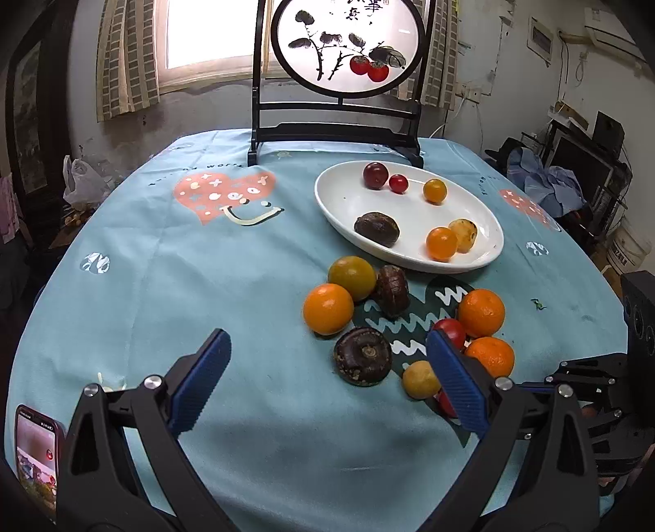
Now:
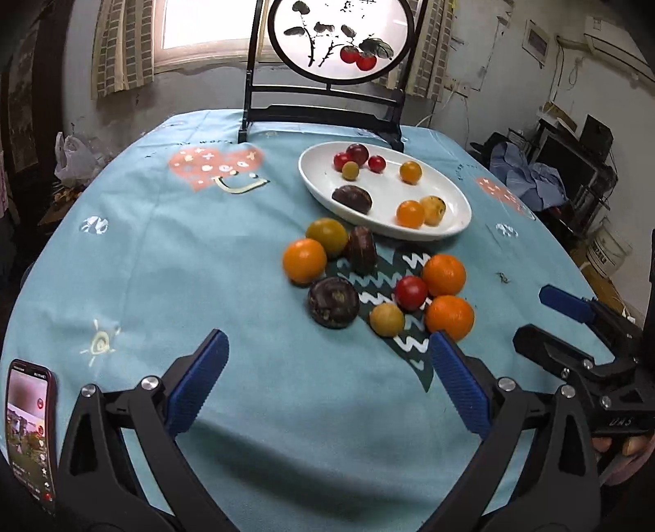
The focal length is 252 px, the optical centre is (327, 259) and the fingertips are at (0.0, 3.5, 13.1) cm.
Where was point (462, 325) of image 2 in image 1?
[503, 369]
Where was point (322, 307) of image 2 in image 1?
[351, 367]
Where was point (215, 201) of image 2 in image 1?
[225, 236]
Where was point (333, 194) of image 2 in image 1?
[356, 224]
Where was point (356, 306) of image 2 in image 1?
[389, 360]
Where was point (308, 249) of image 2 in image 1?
[333, 297]
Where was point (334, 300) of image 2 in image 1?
[364, 357]
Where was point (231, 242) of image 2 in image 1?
[244, 285]
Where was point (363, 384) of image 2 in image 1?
[398, 447]
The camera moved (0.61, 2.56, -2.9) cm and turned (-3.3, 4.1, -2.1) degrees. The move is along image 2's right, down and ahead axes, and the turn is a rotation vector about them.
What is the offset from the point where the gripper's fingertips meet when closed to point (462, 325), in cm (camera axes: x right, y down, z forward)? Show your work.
Same point in image 1: (503, 369)
Lens distortion: too large to triangulate
Depth ≈ 18.3 cm
Right of the camera ≈ 11.3 cm
Down from the camera ≈ 5.5 cm
From the fingertips = (right, down, depth) − fingertips = (11.3, 5.5, 18.3) − (0.0, 3.5, 13.1) = (11.3, 2.0, 5.2) cm
Between the fingers? no
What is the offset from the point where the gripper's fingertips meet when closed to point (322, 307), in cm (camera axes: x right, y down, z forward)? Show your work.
Same point in image 1: (351, 367)
Lens distortion: too large to triangulate
Depth ≈ 18.9 cm
Right of the camera = (x − centre x) × depth ÷ focal length = (322 − 327) × 18.9 ÷ 252 = -0.4 cm
Down from the camera = (y − centre y) × depth ÷ focal length = (307 − 259) × 18.9 ÷ 252 = 3.6 cm
From the fingertips = (right, down, depth) − fingertips = (-0.4, 3.6, 18.9) − (0.0, 3.5, 13.1) = (-0.4, 0.1, 5.8) cm
Between the fingers? no
